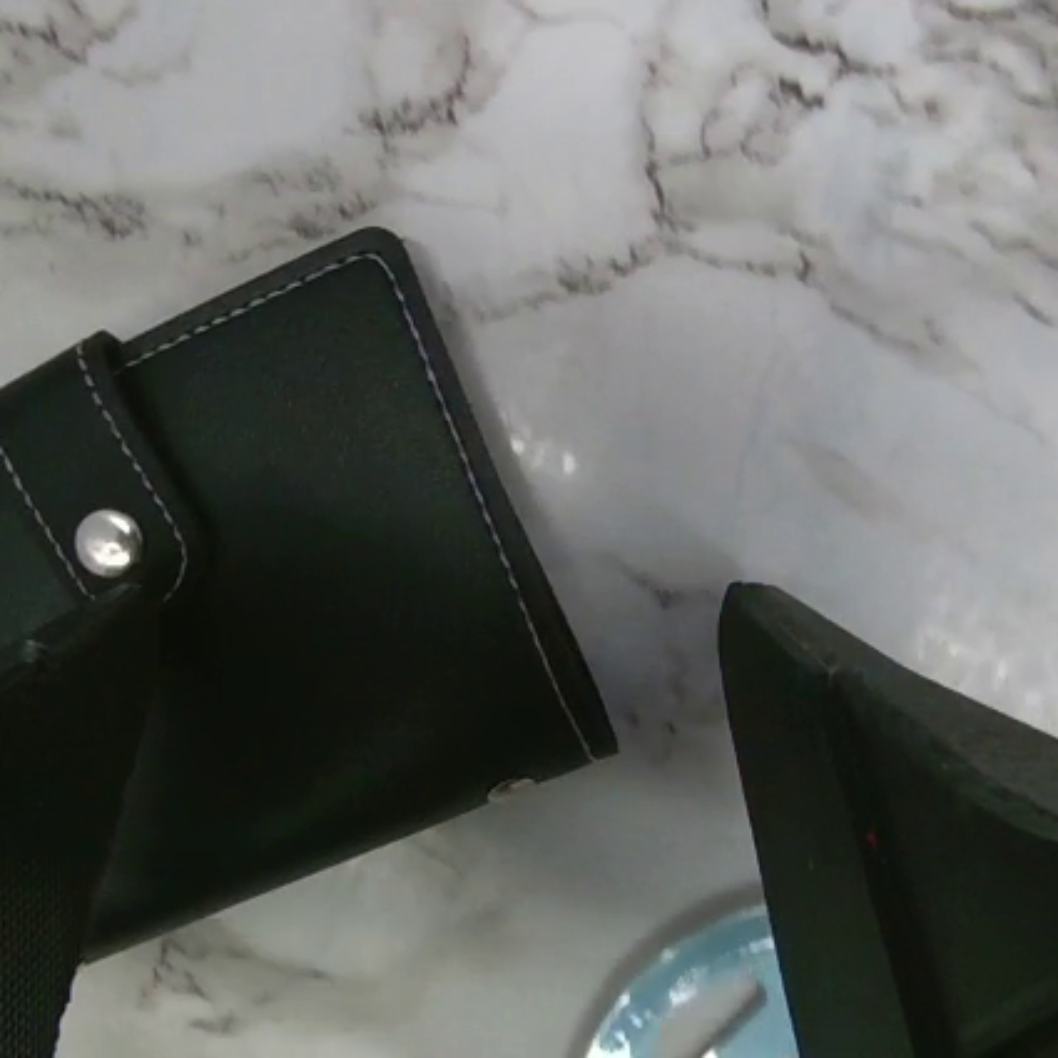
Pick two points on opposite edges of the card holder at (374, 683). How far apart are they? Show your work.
True span ≈ 8.3 cm
Edge pixels: (81, 345), (294, 877)
Apparent span = √((294 - 81)² + (877 - 345)²) = 573 px
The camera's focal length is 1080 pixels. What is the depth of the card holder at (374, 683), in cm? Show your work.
Distance = focal length · true span / apparent span = 1080 · 8.3 / 573 = 15.6 cm
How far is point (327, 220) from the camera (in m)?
0.158
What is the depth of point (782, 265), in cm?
14.9
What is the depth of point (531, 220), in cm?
15.4
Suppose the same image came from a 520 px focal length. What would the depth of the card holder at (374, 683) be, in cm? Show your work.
Distance = focal length · true span / apparent span = 520 · 8.3 / 573 = 7.5 cm
